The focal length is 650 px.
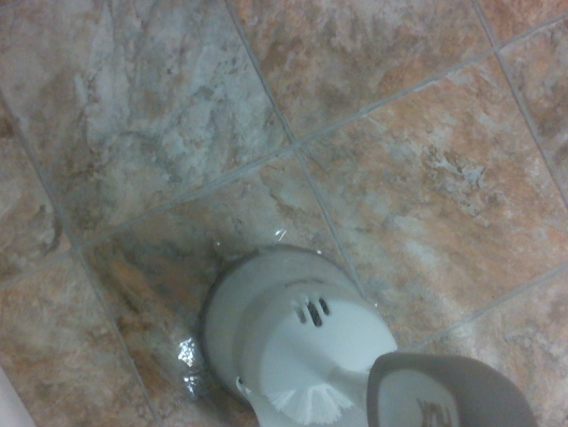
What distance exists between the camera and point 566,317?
584 millimetres

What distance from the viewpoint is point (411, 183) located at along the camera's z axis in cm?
56.6

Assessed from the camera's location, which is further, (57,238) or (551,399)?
(551,399)

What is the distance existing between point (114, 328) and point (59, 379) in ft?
0.189

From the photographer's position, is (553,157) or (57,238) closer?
(57,238)

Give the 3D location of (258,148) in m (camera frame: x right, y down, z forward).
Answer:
(-0.022, -0.055, 0.549)

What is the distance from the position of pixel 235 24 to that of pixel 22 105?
186 mm

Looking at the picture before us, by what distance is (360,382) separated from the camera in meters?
0.329

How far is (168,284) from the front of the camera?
1.756 ft

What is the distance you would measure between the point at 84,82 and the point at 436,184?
0.309 metres

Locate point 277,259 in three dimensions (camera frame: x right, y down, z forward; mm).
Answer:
(-5, 37, 521)

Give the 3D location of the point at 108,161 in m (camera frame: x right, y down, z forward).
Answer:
(-0.143, -0.042, 0.531)

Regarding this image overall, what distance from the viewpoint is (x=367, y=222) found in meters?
0.560

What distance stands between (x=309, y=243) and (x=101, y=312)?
0.594 feet

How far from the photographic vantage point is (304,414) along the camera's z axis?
0.454 meters

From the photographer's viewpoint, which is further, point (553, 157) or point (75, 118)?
point (553, 157)

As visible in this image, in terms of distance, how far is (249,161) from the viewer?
0.548m

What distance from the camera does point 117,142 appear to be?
0.532 metres

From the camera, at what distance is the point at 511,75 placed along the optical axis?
582 mm

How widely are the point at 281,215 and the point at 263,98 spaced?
0.100m

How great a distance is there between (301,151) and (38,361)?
27.4 centimetres
